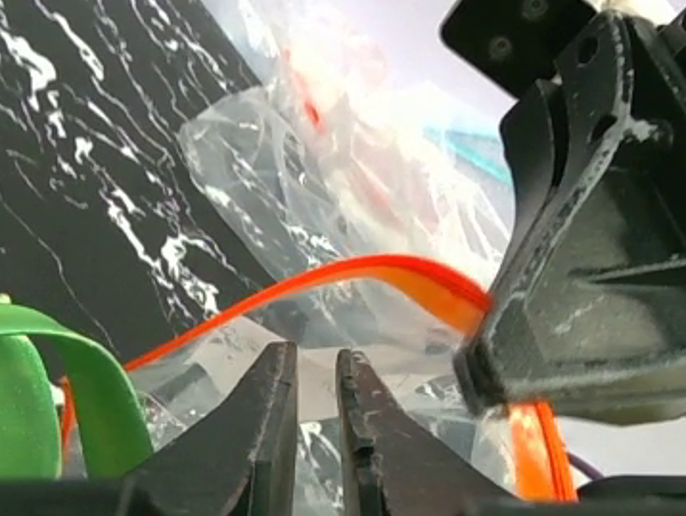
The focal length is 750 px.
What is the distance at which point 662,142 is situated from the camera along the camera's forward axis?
18.5 centimetres

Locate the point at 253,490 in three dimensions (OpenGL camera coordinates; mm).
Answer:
(-10, -25, -79)

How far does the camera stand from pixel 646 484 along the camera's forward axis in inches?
15.90

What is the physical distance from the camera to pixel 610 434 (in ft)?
2.344

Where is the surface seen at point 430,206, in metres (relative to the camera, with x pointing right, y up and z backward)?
(0.071, 0.042, -0.619)

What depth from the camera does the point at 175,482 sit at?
7.9 centimetres

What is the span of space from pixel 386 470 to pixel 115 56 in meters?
0.480

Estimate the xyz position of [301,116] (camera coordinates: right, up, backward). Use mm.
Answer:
(-34, 117, -620)

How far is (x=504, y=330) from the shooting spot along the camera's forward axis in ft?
0.452

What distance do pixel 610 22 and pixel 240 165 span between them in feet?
1.174

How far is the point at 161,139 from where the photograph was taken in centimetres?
49.3

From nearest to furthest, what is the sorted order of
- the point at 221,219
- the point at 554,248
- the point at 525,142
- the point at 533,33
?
the point at 554,248, the point at 525,142, the point at 533,33, the point at 221,219

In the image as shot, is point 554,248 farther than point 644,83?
No

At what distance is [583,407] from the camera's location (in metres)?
0.154

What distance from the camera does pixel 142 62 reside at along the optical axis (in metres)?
0.530

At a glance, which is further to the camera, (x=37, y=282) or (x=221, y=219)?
(x=221, y=219)

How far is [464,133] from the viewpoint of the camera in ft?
2.206

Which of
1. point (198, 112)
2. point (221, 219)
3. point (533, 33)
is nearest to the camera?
point (533, 33)

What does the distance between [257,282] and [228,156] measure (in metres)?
0.096

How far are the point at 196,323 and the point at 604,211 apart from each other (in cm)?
28.3

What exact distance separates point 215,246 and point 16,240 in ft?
0.464

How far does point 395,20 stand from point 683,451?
1.589ft
